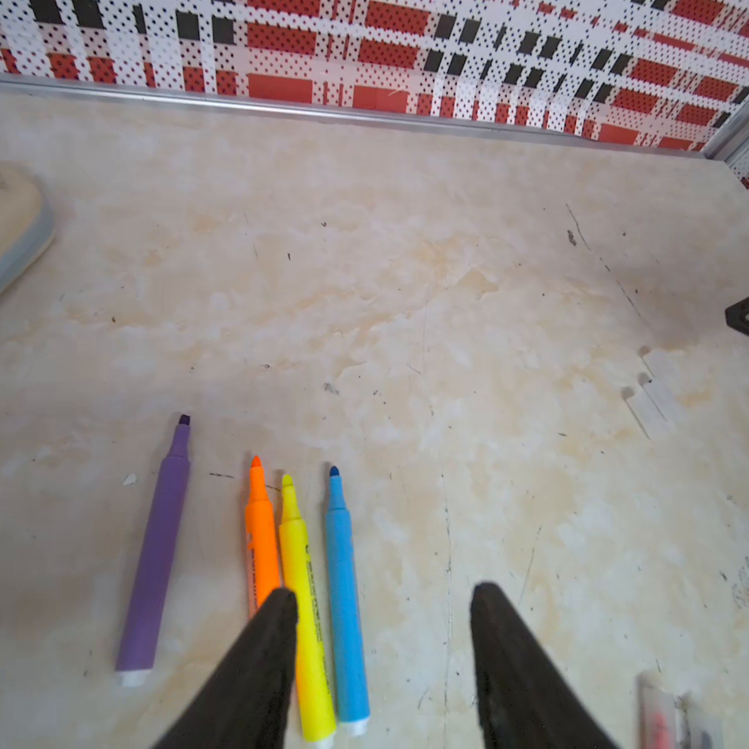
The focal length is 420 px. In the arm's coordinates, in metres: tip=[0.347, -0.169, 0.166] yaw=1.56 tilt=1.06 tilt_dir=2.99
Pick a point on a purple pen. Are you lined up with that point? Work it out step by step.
Purple pen: pixel (145, 615)
Where the gripper would land if it went straight down: (312, 637)
Offset right in the image ≈ -0.078 m
Offset up in the image ≈ 0.007 m
Image right, in the arm's axes = (cos(yaw), sin(yaw)) = (cos(1.56), sin(1.56)) = (0.011, 1.000)
Image up, in the arm's axes = (-sin(yaw), cos(yaw)) = (-1.000, 0.011)
Move = offset right * image right + offset up * image up = -0.078 * (0.011, 1.000) + 0.007 * (-1.000, 0.011) = (-0.008, -0.078) m
Target = tip + move = (0.347, -0.169) + (-0.008, -0.078) = (0.339, -0.247) m
Distance to move = sqrt((-0.008)^2 + (-0.078)^2) = 0.078 m
Lined up (within 0.02 m)? 0.078 >= 0.02, so no
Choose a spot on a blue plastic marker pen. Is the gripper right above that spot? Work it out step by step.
Blue plastic marker pen: pixel (340, 550)
Where the gripper would land if it went straight down: (312, 637)
Offset right in the image ≈ 0.013 m
Offset up in the image ≈ 0.038 m
Image right, in the arm's axes = (cos(yaw), sin(yaw)) = (cos(1.56), sin(1.56)) = (0.011, 1.000)
Image up, in the arm's axes = (-sin(yaw), cos(yaw)) = (-1.000, 0.011)
Move = offset right * image right + offset up * image up = 0.013 * (0.011, 1.000) + 0.038 * (-1.000, 0.011) = (-0.038, 0.013) m
Target = tip + move = (0.347, -0.169) + (-0.038, 0.013) = (0.309, -0.156) m
Distance to move = sqrt((-0.038)^2 + 0.013^2) = 0.040 m
Lined up (within 0.02 m)? 0.040 >= 0.02, so no
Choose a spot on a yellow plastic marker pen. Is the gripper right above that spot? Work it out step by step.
Yellow plastic marker pen: pixel (315, 700)
Where the gripper would land if it went straight down: (312, 637)
Offset right in the image ≈ 0.004 m
Offset up in the image ≈ -0.024 m
Image right, in the arm's axes = (cos(yaw), sin(yaw)) = (cos(1.56), sin(1.56)) = (0.011, 1.000)
Image up, in the arm's axes = (-sin(yaw), cos(yaw)) = (-1.000, 0.011)
Move = offset right * image right + offset up * image up = 0.004 * (0.011, 1.000) + (-0.024) * (-1.000, 0.011) = (0.024, 0.004) m
Target = tip + move = (0.347, -0.169) + (0.024, 0.004) = (0.371, -0.165) m
Distance to move = sqrt(0.024^2 + 0.004^2) = 0.024 m
Lined up (within 0.02 m)? 0.024 >= 0.02, so no
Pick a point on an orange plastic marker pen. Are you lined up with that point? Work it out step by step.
Orange plastic marker pen: pixel (261, 516)
Where the gripper would land if it went straight down: (312, 637)
Offset right in the image ≈ -0.033 m
Offset up in the image ≈ 0.052 m
Image right, in the arm's axes = (cos(yaw), sin(yaw)) = (cos(1.56), sin(1.56)) = (0.011, 1.000)
Image up, in the arm's axes = (-sin(yaw), cos(yaw)) = (-1.000, 0.011)
Move = offset right * image right + offset up * image up = -0.033 * (0.011, 1.000) + 0.052 * (-1.000, 0.011) = (-0.052, -0.032) m
Target = tip + move = (0.347, -0.169) + (-0.052, -0.032) = (0.295, -0.201) m
Distance to move = sqrt((-0.052)^2 + (-0.032)^2) = 0.061 m
Lined up (within 0.02 m)? 0.061 >= 0.02, so no
